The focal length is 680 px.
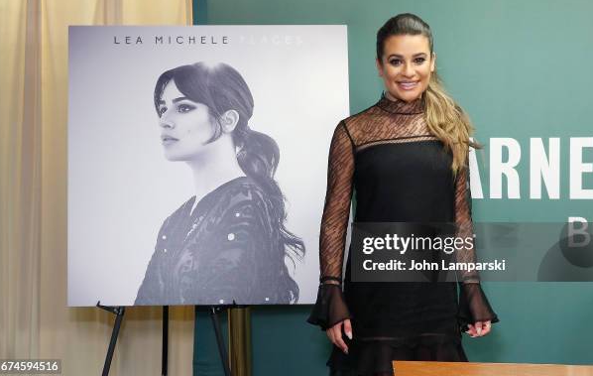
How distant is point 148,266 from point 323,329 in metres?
0.79

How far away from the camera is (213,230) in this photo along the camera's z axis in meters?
2.88

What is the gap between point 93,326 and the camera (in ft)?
10.7

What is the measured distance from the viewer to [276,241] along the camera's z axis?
9.48 feet

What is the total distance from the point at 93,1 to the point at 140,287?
1.42m

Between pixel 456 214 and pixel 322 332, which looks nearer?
pixel 456 214

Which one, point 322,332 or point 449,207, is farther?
point 322,332

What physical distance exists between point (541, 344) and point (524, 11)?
5.17ft

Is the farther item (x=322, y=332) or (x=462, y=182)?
(x=322, y=332)

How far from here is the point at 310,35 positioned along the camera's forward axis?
292 centimetres

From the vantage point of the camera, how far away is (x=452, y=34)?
3.23 meters

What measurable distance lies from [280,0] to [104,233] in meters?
1.39

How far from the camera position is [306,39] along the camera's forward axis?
9.57 ft

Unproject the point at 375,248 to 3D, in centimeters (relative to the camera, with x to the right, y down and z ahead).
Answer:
(33, 25, 283)

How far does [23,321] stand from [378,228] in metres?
1.78

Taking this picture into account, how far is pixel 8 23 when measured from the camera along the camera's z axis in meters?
3.31

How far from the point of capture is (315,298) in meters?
2.90

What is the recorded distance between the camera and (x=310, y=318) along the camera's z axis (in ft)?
8.90

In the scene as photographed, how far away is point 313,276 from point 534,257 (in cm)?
108

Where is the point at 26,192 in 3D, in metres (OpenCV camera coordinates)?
(-1.30, 0.02, 3.26)

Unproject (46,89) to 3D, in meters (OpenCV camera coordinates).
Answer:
(-1.20, -0.47, 3.26)
